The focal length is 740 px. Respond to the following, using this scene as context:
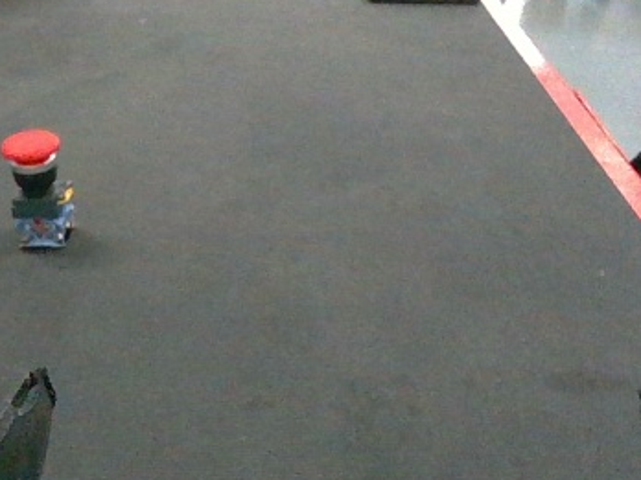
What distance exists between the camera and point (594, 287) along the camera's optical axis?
1.678 feet

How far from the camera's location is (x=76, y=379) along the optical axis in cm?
40.6

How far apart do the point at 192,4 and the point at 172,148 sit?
0.492 metres

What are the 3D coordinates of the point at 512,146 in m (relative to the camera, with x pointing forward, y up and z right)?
(0.710, 0.089, 0.181)

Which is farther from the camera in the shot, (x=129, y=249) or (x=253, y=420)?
(x=129, y=249)

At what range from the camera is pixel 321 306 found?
1.560 feet

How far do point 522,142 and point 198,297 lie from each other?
386mm

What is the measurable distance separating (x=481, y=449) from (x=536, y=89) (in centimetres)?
56.4

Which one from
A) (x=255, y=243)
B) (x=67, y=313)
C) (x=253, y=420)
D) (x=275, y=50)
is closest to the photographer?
(x=253, y=420)

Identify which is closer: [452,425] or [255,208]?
[452,425]

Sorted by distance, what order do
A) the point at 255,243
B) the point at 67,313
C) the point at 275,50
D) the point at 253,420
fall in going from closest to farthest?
1. the point at 253,420
2. the point at 67,313
3. the point at 255,243
4. the point at 275,50

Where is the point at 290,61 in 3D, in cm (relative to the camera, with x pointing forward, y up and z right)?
(88.8, 21.5, -3.7)

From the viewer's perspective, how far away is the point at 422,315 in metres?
0.473

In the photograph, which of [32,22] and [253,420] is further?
[32,22]

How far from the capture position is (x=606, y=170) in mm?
674

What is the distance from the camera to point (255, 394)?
0.403m

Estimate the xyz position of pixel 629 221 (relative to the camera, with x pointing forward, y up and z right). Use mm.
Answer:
(593, 15, 240)

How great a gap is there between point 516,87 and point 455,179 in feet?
0.825

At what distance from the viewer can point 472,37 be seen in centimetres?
98.4

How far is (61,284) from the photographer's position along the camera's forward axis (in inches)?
18.92

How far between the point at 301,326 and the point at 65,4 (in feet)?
2.670

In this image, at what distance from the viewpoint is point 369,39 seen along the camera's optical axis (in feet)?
3.164

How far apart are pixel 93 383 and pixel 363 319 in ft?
0.548
